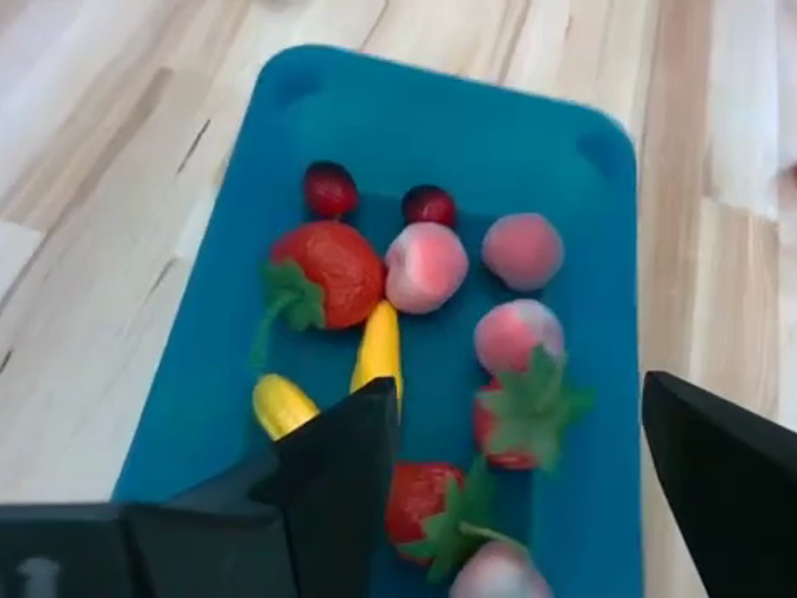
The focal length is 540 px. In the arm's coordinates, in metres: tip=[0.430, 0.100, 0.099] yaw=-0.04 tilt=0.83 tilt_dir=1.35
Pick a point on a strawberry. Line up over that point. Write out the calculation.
Strawberry: at (527, 406)
Going straight down, the gripper lands at: (457, 462)
Error right in the picture ≈ 0.019 m
Error up in the picture ≈ 0.016 m
Picture right, in the arm's axes = (cos(yaw), sin(yaw)) = (cos(-0.04), sin(-0.04)) = (0.999, -0.040)
Picture up, in the arm's axes = (-sin(yaw), cos(yaw)) = (0.040, 0.999)
Move = error right × picture right + error up × picture up = 0.019 × (0.999, -0.040) + 0.016 × (0.040, 0.999) = (0.020, 0.015) m
Goal = tip + move = (0.430, 0.100) + (0.020, 0.015) = (0.450, 0.115) m
Distance to move = √(0.020² + 0.015²) = 0.025 m
Lined up already (within 0.02 m)? 0.025 ≥ 0.02, so no
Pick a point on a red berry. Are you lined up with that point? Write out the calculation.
Red berry: at (332, 193)
Going straight down, the gripper lands at: (457, 462)
Error right in the picture ≈ -0.050 m
Error up in the picture ≈ 0.100 m
Picture right, in the arm's axes = (cos(yaw), sin(yaw)) = (cos(-0.04), sin(-0.04)) = (0.999, -0.040)
Picture up, in the arm's axes = (-sin(yaw), cos(yaw)) = (0.040, 0.999)
Move = error right × picture right + error up × picture up = -0.050 × (0.999, -0.040) + 0.100 × (0.040, 0.999) = (-0.046, 0.102) m
Goal = tip + move = (0.430, 0.100) + (-0.046, 0.102) = (0.384, 0.202) m
Distance to move = √((-0.046)² + 0.102²) = 0.112 m
Lined up (within 0.02 m)? 0.112 ≥ 0.02, so no
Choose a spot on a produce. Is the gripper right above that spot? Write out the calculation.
Produce: at (424, 256)
Going straight down, the gripper lands at: (457, 462)
Error right in the picture ≈ -0.014 m
Error up in the picture ≈ 0.072 m
Picture right, in the arm's axes = (cos(yaw), sin(yaw)) = (cos(-0.04), sin(-0.04)) = (0.999, -0.040)
Picture up, in the arm's axes = (-sin(yaw), cos(yaw)) = (0.040, 0.999)
Move = error right × picture right + error up × picture up = -0.014 × (0.999, -0.040) + 0.072 × (0.040, 0.999) = (-0.011, 0.072) m
Goal = tip + move = (0.430, 0.100) + (-0.011, 0.072) = (0.419, 0.172) m
Distance to move = √((-0.011)² + 0.072²) = 0.073 m
Lined up (within 0.02 m)? 0.073 ≥ 0.02, so no
